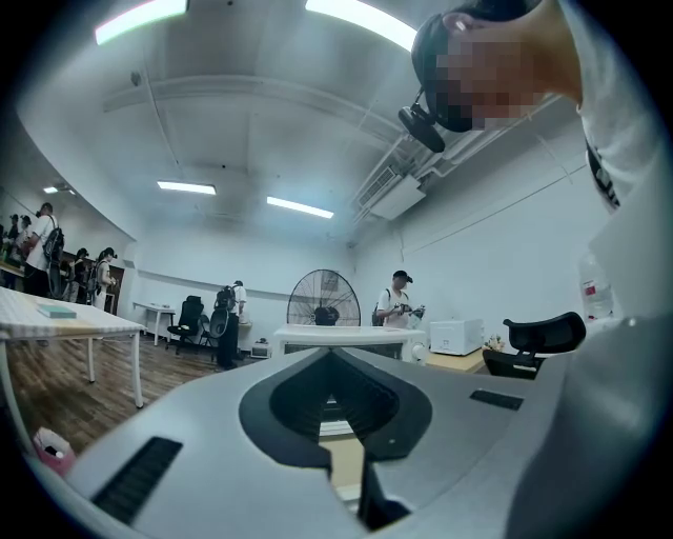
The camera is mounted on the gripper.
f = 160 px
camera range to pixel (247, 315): 3.22 m
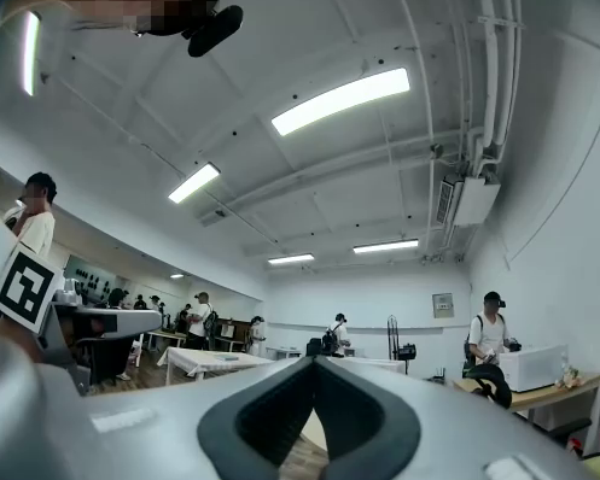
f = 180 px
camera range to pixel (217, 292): 7.47 m
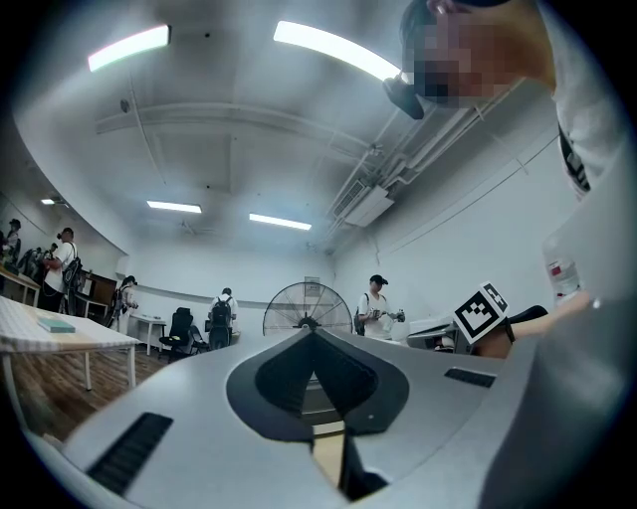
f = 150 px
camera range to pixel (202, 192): 2.64 m
